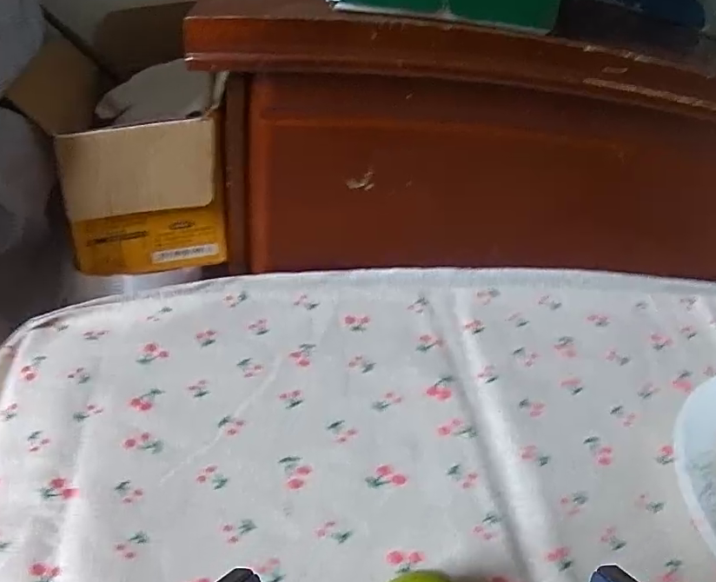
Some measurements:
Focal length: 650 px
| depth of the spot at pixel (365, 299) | 15.3 inches |
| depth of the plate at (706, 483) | 10.8 inches |
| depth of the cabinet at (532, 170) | 14.7 inches |
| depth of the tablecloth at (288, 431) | 12.0 inches |
